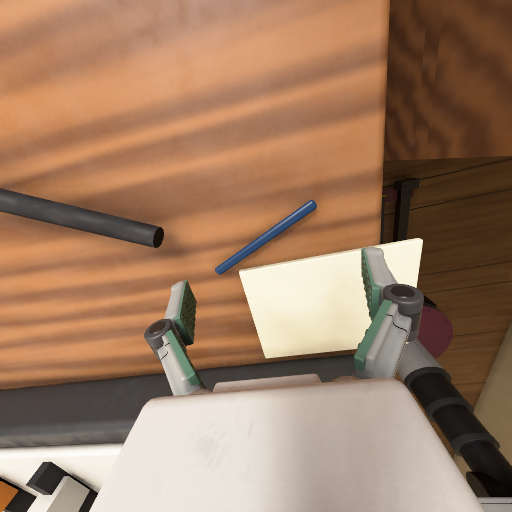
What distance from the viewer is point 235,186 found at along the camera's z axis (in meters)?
0.211

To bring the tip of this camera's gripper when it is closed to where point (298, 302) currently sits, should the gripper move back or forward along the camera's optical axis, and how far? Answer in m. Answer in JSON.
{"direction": "forward", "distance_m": 0.107}

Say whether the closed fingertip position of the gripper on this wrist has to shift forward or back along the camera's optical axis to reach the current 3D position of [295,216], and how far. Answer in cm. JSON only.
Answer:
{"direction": "forward", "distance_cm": 5.7}

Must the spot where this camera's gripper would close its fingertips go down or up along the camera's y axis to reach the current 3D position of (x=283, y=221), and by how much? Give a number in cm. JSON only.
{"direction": "up", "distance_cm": 5.7}

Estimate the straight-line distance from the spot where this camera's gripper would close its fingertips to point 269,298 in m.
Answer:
0.115

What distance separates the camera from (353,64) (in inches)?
6.42

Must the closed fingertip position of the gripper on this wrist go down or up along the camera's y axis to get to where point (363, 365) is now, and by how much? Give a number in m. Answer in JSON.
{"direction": "down", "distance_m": 0.022}

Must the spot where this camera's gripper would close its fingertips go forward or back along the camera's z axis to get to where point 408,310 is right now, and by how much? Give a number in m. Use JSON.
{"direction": "back", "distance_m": 0.070}

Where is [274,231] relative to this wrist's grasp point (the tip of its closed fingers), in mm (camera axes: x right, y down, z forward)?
(9, -46, 65)

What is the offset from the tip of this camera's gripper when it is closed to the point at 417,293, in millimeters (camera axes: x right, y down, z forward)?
(63, 0, -68)

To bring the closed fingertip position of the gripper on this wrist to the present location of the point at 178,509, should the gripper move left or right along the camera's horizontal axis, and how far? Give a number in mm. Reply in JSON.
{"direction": "left", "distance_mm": 28}

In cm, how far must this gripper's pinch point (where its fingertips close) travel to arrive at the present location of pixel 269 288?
10.4

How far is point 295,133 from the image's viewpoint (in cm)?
18.7

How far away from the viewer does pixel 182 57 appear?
16.7 cm

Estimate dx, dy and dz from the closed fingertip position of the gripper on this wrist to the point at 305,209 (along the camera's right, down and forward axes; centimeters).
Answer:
(4.2, -6.9, 5.3)

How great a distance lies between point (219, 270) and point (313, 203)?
5.52 inches

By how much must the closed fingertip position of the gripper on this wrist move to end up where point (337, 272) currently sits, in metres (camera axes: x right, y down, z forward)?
(0.090, 0.003, 0.084)

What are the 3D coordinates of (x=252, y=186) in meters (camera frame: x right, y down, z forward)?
(-0.004, -0.076, 0.210)
